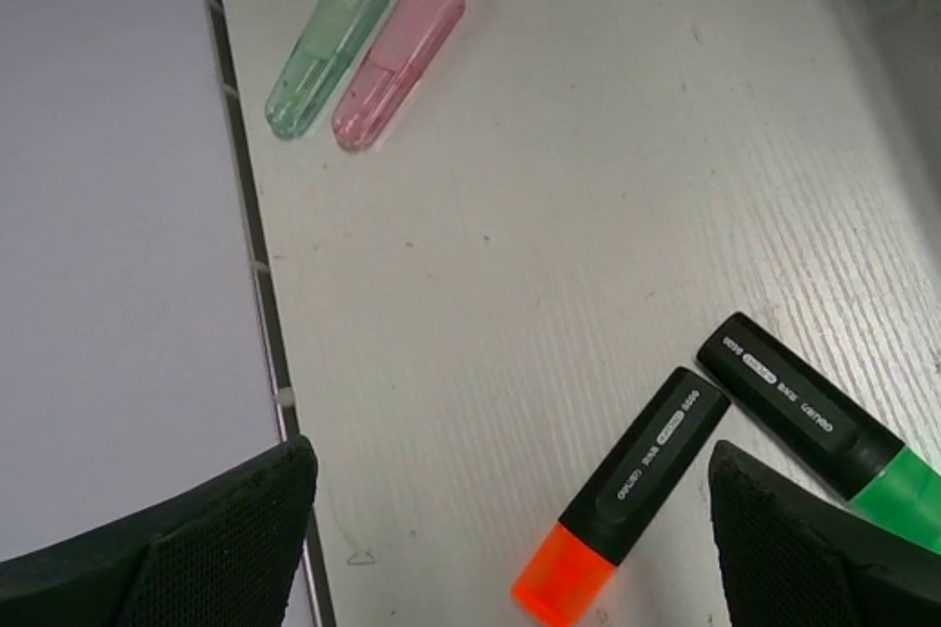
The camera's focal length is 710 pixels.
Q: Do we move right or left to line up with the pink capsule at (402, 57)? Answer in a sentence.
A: To grasp the pink capsule at (402, 57), the jaws have to slide left.
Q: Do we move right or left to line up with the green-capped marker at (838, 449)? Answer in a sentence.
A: To grasp the green-capped marker at (838, 449), the jaws have to slide right.
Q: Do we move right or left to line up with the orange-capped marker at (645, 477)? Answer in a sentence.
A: To grasp the orange-capped marker at (645, 477), the jaws have to slide right.
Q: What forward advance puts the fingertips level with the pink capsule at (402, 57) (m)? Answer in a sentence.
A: Moving straight along its axis, the tool tip reaches the level of the pink capsule at (402, 57) after 0.223 m.
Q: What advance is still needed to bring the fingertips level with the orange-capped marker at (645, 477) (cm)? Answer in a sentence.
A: To be level with the orange-capped marker at (645, 477), the gripper must still advance 5.1 cm.
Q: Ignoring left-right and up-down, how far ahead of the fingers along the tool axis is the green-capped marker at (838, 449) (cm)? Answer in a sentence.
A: The gripper's remaining advance to be level with the green-capped marker at (838, 449) is 5.1 cm.
